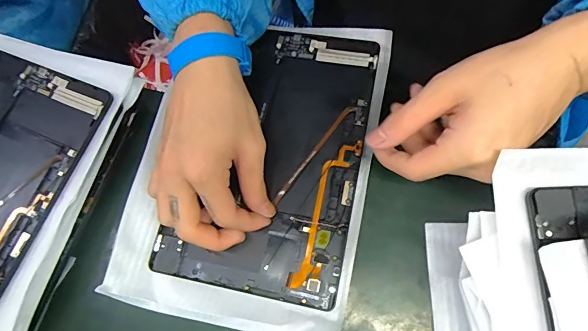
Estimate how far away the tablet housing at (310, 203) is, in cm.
34.6
